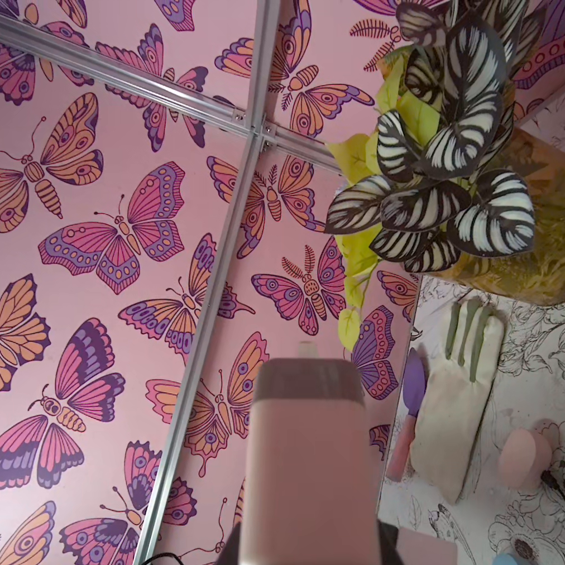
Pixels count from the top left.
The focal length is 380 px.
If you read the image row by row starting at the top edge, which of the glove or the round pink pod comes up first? the glove
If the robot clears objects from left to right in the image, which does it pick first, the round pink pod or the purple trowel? the purple trowel
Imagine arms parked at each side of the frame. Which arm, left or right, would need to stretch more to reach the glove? left
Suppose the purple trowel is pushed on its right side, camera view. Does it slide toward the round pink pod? no
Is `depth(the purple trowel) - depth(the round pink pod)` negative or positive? positive
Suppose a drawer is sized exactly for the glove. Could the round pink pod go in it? yes
